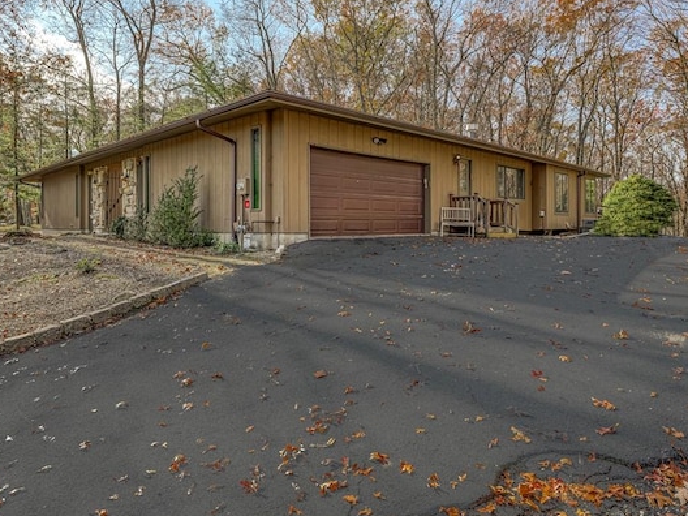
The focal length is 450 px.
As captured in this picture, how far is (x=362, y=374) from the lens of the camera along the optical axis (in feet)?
11.4

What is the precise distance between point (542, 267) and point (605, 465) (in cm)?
506

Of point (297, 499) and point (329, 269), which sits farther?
point (329, 269)

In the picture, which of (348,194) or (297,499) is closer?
(297,499)

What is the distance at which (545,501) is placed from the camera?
212 cm

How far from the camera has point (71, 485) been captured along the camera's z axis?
7.80 ft

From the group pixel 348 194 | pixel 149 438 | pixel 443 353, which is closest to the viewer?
pixel 149 438

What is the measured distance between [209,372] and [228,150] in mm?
6923

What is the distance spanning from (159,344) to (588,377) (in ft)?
12.1

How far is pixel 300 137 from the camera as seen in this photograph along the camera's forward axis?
883 cm

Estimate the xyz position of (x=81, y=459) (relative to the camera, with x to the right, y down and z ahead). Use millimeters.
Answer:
(-1565, 1199, 2614)

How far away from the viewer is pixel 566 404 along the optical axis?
2.96 metres

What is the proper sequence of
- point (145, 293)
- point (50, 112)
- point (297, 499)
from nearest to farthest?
point (297, 499)
point (145, 293)
point (50, 112)

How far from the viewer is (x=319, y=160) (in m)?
9.40

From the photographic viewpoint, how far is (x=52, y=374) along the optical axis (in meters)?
3.87

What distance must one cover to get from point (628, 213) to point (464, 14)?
495 inches

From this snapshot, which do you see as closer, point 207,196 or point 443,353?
point 443,353

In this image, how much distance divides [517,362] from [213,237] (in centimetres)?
781

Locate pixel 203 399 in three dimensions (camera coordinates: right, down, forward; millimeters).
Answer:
(-1024, 1030, 3248)

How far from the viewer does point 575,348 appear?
3866mm

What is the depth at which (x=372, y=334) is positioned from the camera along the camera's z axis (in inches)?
168

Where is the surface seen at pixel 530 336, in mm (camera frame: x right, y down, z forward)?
(1660, 701, 4150)

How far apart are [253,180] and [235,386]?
6.28 meters
